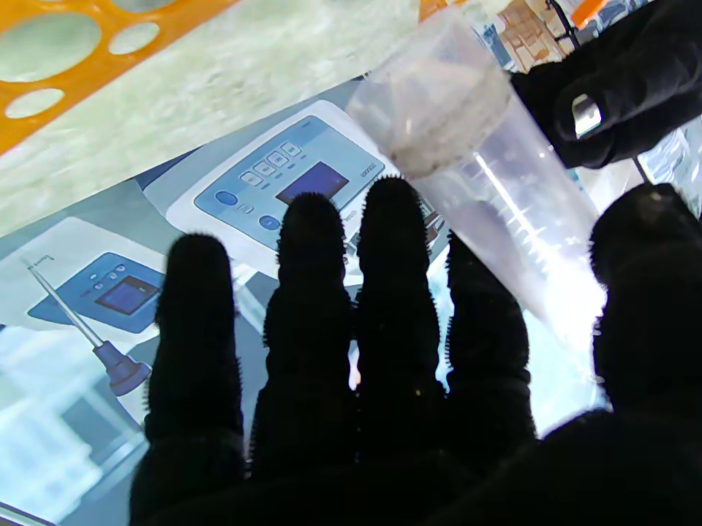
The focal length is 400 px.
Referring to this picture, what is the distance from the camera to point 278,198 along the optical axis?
66.7 centimetres

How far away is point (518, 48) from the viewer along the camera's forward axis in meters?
2.23

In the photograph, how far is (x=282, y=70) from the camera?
398 millimetres

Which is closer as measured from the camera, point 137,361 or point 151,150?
point 151,150

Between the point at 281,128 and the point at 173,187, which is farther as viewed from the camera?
the point at 281,128

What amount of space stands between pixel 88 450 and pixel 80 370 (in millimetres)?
86

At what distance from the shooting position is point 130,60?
0.14 meters

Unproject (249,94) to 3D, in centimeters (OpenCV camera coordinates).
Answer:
(-9.7, -16.5, 40.1)

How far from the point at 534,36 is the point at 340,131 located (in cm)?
229.7

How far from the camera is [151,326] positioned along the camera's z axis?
1.699ft

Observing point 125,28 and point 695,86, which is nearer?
point 125,28

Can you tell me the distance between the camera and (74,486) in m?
0.44

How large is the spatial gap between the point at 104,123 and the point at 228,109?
0.14m

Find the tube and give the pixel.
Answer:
[480, 168]

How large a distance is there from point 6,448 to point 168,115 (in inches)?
14.62

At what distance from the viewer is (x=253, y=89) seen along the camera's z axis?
1.302 ft

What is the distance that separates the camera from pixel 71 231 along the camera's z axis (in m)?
0.50

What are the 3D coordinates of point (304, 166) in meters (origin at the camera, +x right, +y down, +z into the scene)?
(-0.079, -0.170, 0.716)
